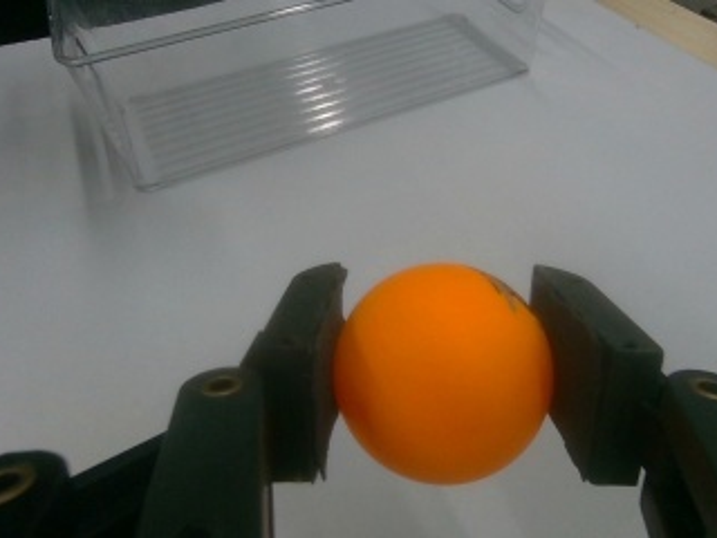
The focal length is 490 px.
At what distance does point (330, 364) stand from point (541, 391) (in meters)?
0.035

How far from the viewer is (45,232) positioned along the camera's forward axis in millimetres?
251

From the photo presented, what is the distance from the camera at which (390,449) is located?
0.257 ft

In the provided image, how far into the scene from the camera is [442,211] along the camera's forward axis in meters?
0.242

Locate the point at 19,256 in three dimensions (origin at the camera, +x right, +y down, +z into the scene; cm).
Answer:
(-16.1, -0.6, 24.2)

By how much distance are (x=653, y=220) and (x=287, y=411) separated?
0.225 metres

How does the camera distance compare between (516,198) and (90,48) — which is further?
(90,48)

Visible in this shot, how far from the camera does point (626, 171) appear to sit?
0.252 metres

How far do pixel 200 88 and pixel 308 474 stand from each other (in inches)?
11.99

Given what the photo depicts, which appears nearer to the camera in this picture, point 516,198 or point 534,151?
point 516,198

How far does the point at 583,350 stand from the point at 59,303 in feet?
0.734

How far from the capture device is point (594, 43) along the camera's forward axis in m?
0.333

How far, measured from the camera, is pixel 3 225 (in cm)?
25.6

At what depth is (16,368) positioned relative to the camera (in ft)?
0.667

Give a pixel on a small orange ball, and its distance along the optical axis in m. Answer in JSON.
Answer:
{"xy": [440, 373], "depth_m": 0.074}

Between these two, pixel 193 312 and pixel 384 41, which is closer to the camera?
pixel 193 312

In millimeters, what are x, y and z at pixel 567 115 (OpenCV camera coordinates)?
(127, -93, 285)

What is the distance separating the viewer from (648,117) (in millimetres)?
279
